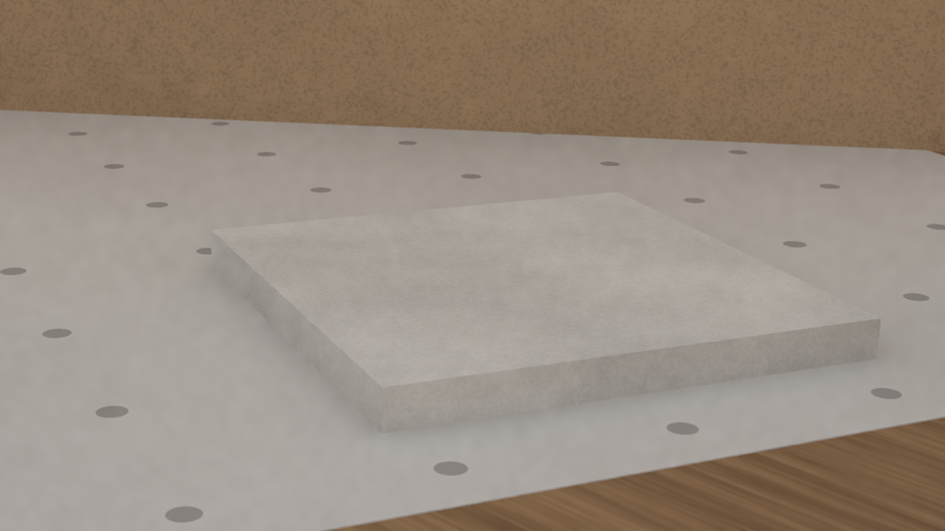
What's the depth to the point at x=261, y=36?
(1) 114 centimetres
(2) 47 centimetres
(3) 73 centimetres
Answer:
(2) 47 centimetres
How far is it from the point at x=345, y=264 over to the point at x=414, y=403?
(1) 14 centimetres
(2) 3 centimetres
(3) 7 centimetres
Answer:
(3) 7 centimetres
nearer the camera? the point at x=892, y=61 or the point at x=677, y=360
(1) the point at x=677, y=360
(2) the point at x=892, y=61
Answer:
(1) the point at x=677, y=360
